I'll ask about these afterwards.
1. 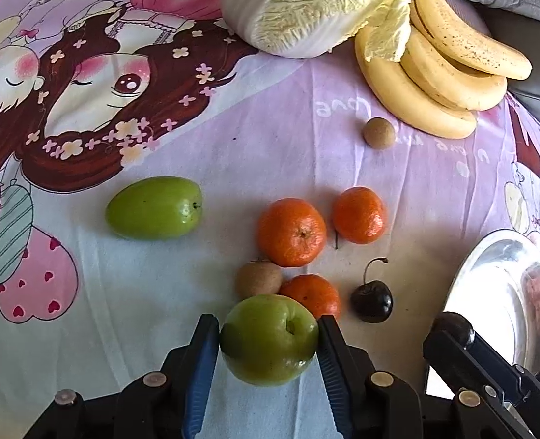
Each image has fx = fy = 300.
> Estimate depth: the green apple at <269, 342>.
9.8 cm
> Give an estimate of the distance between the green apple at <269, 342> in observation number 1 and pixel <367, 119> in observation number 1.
19.8 cm
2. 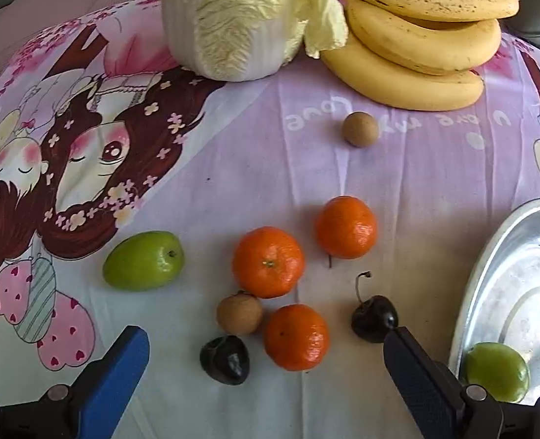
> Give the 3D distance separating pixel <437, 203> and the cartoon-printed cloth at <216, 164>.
15.6 cm
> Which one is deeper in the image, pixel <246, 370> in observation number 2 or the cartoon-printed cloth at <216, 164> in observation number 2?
the cartoon-printed cloth at <216, 164> in observation number 2
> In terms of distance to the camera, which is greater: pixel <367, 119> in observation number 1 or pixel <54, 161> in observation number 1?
pixel <367, 119> in observation number 1
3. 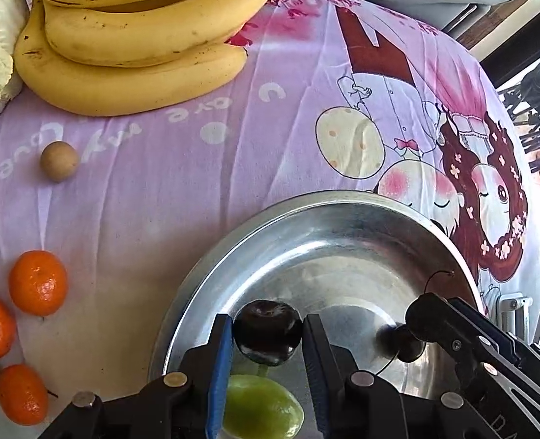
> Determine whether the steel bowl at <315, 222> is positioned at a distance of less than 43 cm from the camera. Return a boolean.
true
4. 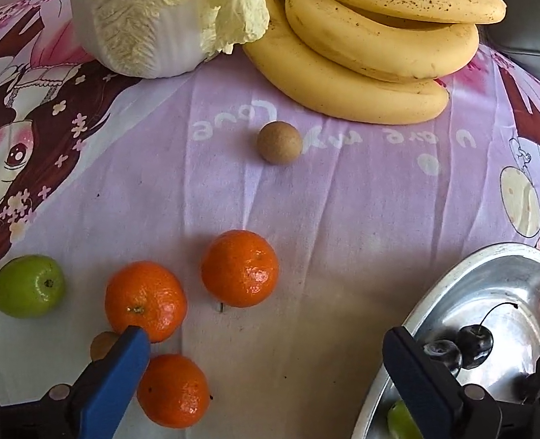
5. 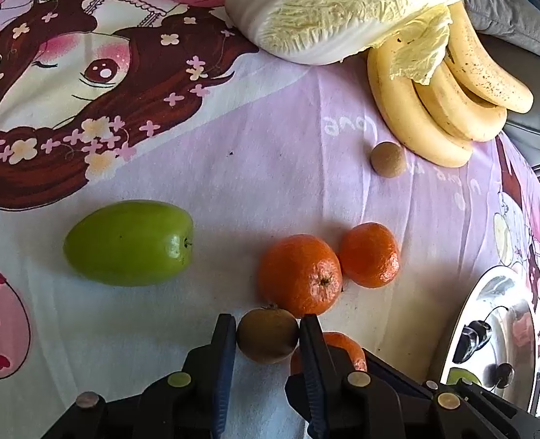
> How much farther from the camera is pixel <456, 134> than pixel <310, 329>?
11.2 cm
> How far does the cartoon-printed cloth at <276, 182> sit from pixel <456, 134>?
17.4 cm
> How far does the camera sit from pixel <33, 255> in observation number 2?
20.0 cm
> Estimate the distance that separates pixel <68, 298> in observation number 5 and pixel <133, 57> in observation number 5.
13.9 cm
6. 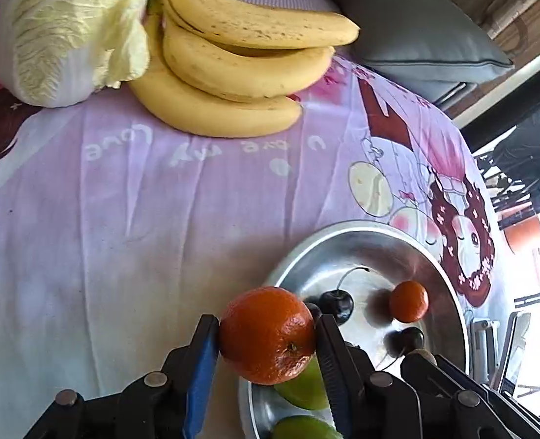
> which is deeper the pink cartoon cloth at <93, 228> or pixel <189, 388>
the pink cartoon cloth at <93, 228>
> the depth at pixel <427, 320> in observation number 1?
19.6 cm
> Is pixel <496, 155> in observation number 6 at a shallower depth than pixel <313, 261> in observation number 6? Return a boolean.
false
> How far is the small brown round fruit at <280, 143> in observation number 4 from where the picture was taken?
15.9 cm
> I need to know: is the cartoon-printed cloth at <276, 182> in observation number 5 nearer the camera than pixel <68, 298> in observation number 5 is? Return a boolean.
false
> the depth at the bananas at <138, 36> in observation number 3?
13.9 cm
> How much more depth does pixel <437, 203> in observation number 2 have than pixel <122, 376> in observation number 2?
10.5 cm
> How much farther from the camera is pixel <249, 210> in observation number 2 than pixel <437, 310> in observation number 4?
5.7 cm
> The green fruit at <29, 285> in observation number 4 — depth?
11.7 cm
